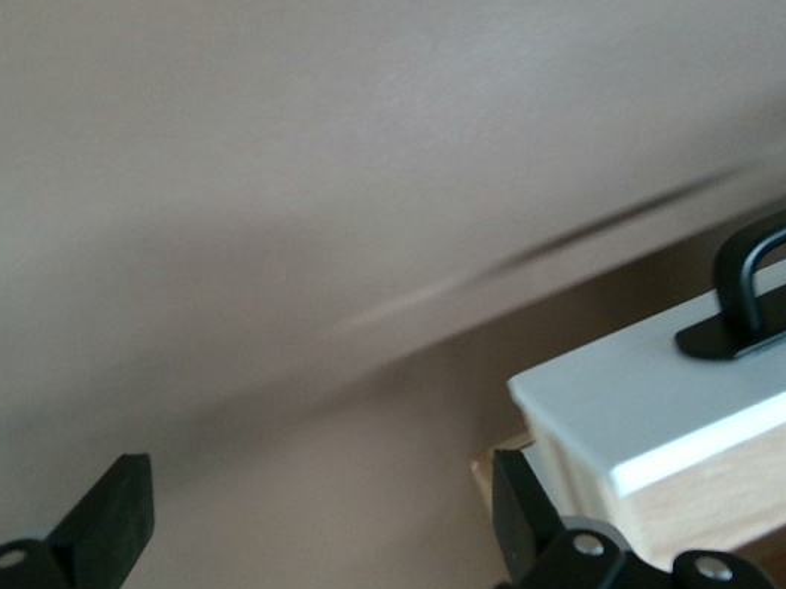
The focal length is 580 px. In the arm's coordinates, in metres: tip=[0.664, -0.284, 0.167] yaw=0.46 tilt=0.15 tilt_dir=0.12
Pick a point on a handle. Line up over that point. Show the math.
Handle: at (749, 323)
Going straight down, the gripper lands at: (303, 312)
Error right in the picture ≈ 0.169 m
Error up in the picture ≈ 0.020 m
Picture right, in the arm's axes = (cos(yaw), sin(yaw)) = (cos(0.46), sin(0.46)) = (0.896, 0.444)
Picture up, in the arm's axes = (-sin(yaw), cos(yaw)) = (-0.444, 0.896)
Move = error right × picture right + error up × picture up = 0.169 × (0.896, 0.444) + 0.020 × (-0.444, 0.896) = (0.143, 0.093) m
Goal = tip + move = (0.664, -0.284) + (0.143, 0.093) = (0.807, -0.191) m
Distance to move = √(0.143² + 0.093²) = 0.171 m
Lined up before moving (within 0.02 m)? 0.171 ≥ 0.02, so no
